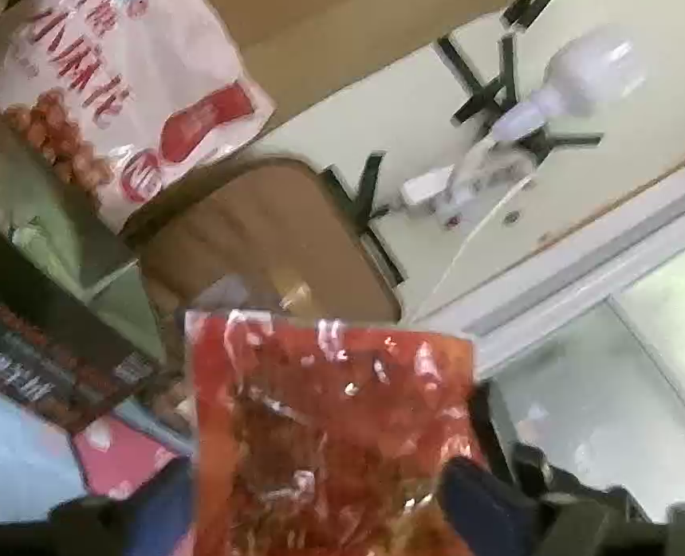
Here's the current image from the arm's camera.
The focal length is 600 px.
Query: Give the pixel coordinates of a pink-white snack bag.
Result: (124, 79)
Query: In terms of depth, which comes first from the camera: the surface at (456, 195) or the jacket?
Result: not found
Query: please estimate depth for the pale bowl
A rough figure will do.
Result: pale bowl not visible
